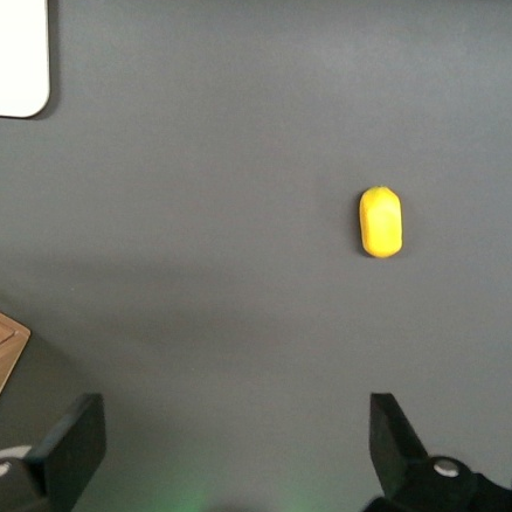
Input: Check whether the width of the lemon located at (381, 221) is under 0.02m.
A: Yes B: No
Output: B
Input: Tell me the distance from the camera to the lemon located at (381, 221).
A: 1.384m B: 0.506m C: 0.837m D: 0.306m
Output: B
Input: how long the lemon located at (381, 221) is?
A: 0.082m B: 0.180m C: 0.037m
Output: A
